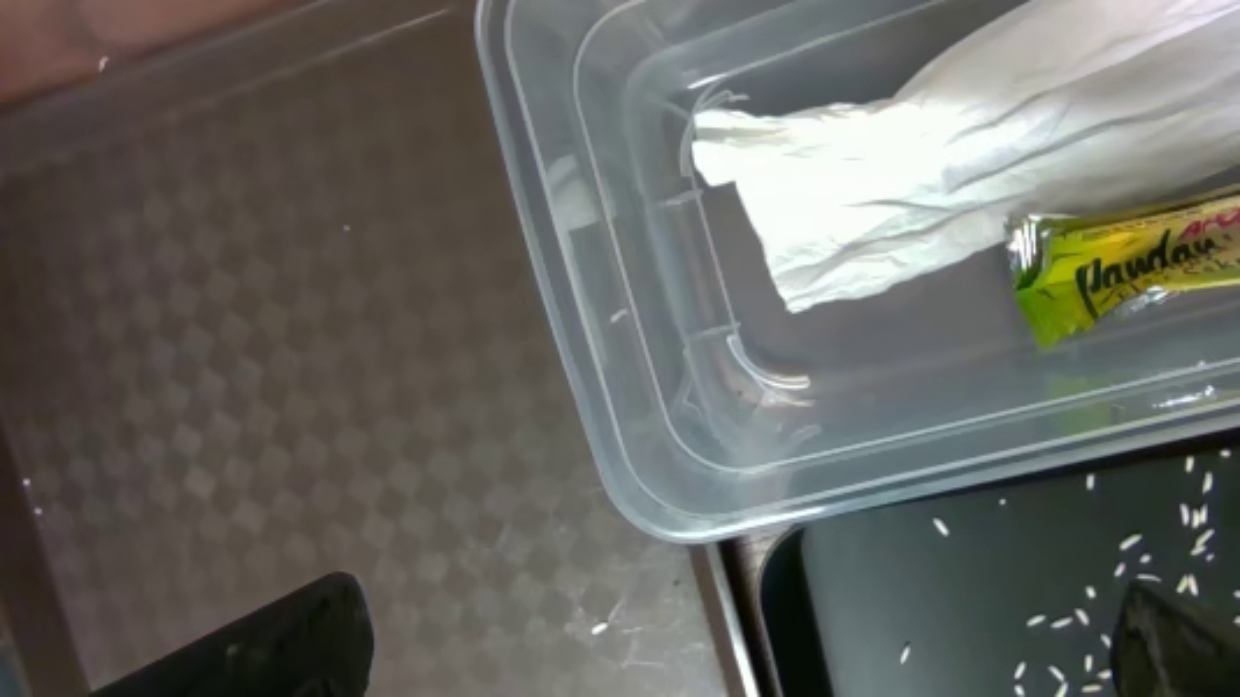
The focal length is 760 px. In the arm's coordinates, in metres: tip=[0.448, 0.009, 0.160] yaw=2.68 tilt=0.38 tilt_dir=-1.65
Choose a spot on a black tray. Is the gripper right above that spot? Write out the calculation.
Black tray: pixel (874, 584)
Spot straight below the gripper: (778, 512)
Gap right in the picture ≈ 0.024 m
Gap up in the picture ≈ -0.051 m
Picture right, in the arm's axes = (cos(yaw), sin(yaw)) = (cos(2.68), sin(2.68)) = (-0.895, 0.445)
Picture up, in the arm's axes = (-sin(yaw), cos(yaw)) = (-0.445, -0.895)
Move = gap right × picture right + gap up × picture up = 0.024 × (-0.895, 0.445) + (-0.051) × (-0.445, -0.895) = (0.001, 0.056) m
Target = tip + move = (0.448, 0.009) + (0.001, 0.056) = (0.449, 0.065) m
Distance to move = √(0.001² + 0.056²) = 0.056 m
Lined up (within 0.02 m)? 0.056 ≥ 0.02, so no
